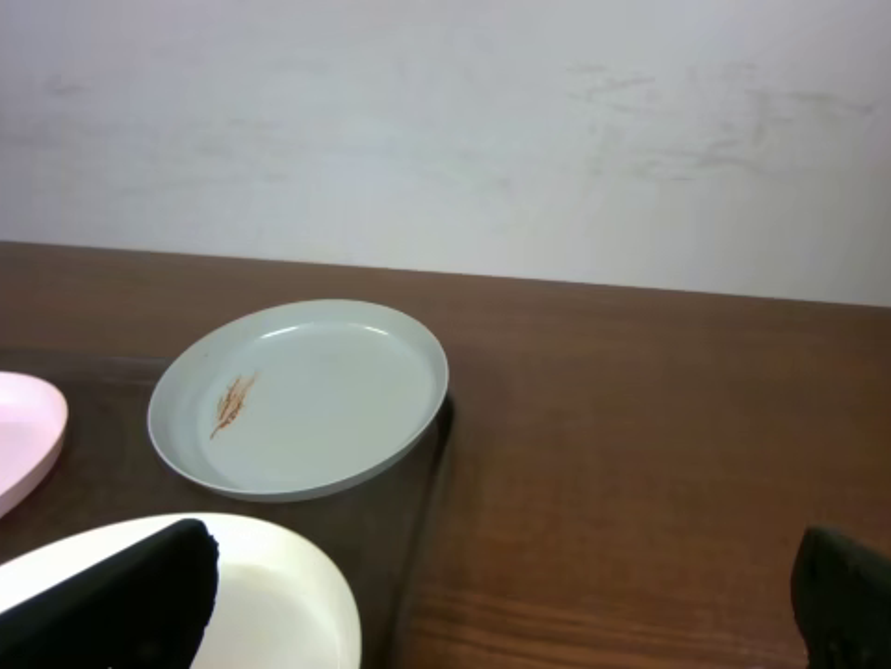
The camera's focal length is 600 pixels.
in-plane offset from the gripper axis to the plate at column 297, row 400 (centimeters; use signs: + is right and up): (-14.0, -14.0)
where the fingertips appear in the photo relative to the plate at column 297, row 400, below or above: below
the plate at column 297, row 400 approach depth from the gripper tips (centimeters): 27.9
